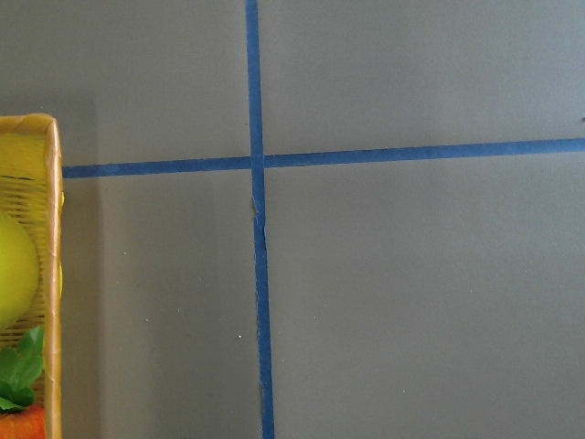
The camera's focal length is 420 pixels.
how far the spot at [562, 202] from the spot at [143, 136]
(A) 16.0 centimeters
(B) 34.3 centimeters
B
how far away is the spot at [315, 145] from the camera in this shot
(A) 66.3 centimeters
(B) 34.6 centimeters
B
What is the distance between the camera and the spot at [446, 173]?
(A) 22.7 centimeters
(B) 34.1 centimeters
B
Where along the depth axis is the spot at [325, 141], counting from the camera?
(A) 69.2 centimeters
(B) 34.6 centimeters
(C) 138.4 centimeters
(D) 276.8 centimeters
B
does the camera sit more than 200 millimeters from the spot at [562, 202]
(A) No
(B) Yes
B
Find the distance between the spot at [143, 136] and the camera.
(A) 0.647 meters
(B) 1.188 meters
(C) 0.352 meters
C
